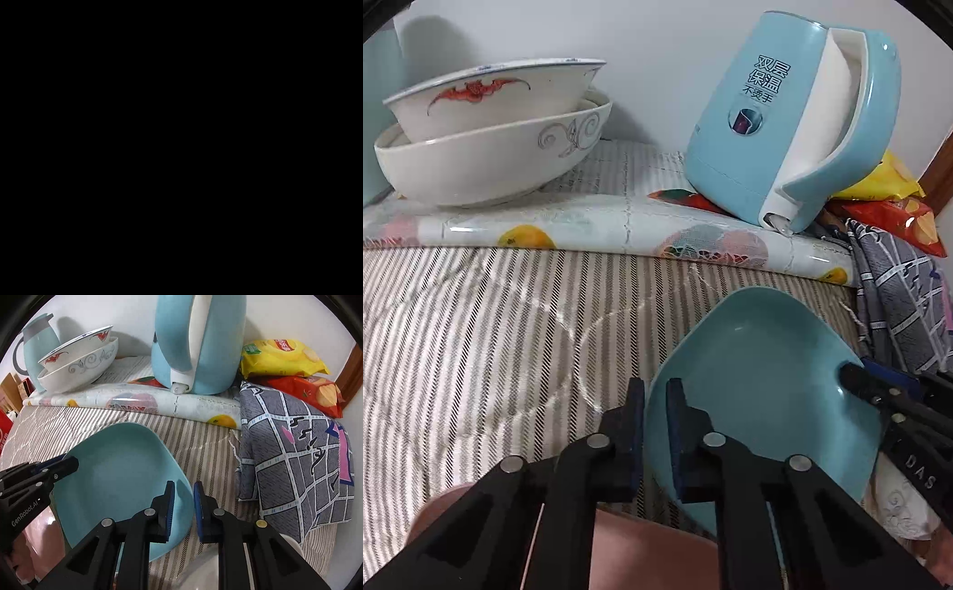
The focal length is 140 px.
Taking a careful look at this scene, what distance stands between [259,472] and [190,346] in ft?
0.506

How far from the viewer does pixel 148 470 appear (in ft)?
0.484

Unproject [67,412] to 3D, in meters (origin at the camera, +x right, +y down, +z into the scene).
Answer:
(-0.219, -0.070, 0.188)

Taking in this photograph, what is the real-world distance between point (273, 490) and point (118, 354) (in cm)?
42.8

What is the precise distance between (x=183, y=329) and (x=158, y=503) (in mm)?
130

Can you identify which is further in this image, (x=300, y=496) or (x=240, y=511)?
(x=240, y=511)

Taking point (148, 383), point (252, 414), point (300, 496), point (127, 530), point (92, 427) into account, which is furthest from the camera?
point (148, 383)

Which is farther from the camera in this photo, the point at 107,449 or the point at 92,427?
the point at 92,427

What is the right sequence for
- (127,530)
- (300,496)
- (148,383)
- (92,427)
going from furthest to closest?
(148,383)
(92,427)
(300,496)
(127,530)

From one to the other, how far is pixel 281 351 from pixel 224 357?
0.125m

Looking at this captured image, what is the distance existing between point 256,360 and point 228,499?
0.213 meters

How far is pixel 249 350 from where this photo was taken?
172mm

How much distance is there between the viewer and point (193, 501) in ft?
0.380

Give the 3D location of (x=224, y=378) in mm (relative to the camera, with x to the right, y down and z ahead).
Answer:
(57, -103, 179)

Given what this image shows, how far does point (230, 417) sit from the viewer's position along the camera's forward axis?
0.164 metres

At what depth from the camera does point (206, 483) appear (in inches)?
5.94

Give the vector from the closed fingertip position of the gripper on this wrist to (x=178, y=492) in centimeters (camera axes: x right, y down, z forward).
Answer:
(-0.7, 0.5, 0.3)

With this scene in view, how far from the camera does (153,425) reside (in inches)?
7.14

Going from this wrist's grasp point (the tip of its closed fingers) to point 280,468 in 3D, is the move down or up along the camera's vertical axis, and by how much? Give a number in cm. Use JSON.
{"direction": "up", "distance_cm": 2.0}

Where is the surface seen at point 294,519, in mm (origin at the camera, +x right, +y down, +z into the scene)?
(96, 60, 82)

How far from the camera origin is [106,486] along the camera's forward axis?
0.140 m

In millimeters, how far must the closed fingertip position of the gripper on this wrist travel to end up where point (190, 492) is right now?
10

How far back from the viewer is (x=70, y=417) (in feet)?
0.599

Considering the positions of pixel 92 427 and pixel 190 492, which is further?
pixel 92 427

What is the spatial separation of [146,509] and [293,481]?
0.391 feet

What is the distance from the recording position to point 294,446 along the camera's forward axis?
121 mm

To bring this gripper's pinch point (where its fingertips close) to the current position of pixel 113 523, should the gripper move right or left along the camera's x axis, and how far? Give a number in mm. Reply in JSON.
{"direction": "left", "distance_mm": 41}
